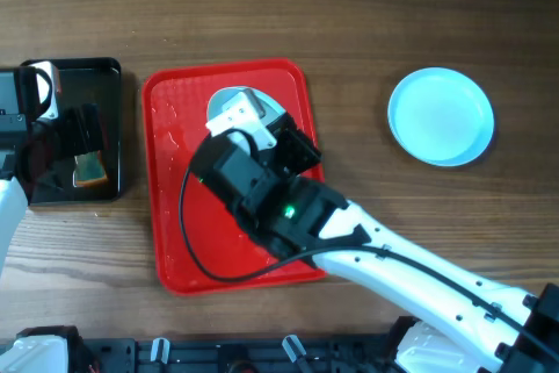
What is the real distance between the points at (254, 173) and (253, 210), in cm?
3.9
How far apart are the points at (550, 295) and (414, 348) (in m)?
0.26
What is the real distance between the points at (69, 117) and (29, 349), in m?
0.29
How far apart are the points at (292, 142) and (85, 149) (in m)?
0.28
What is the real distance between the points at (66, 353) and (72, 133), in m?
0.29
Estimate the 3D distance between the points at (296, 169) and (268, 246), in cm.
14.5
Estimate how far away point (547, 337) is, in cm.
45.2
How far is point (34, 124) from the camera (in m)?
0.66
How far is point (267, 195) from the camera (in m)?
0.57
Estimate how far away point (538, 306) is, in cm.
41.1
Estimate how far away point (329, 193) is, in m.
0.52
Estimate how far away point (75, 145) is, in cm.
71.5
